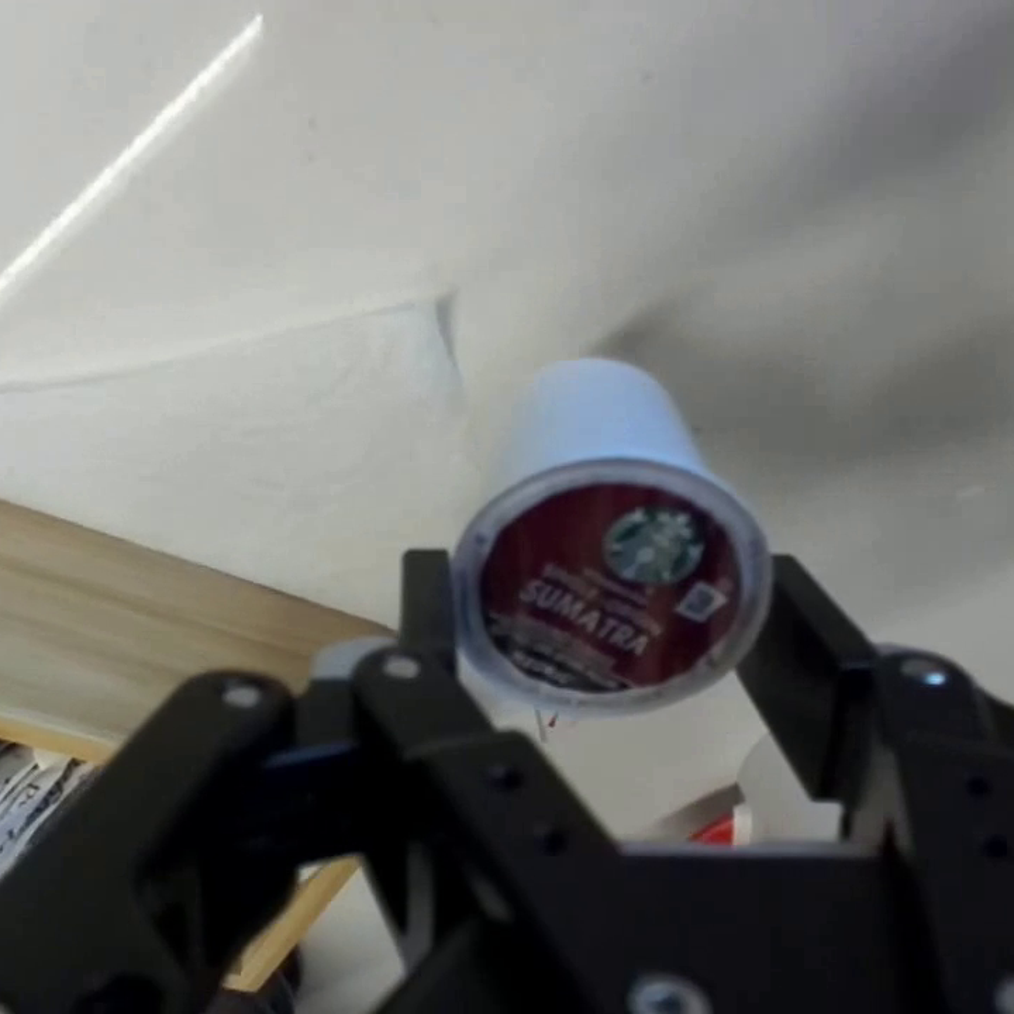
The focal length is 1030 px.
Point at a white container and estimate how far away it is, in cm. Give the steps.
Position in the image: (614, 565)
Edge pixels: (493, 497), (765, 615)
Size in the image = √((765 - 493)² + (615 - 497)²) = 296 px
Real size ≈ 4.4 cm
Distance from the camera = focal length × real size / size in the image = 1030 × 4.4 / 296 = 15.3 cm
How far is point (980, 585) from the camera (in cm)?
28.4
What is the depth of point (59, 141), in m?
0.20
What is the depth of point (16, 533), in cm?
24.6
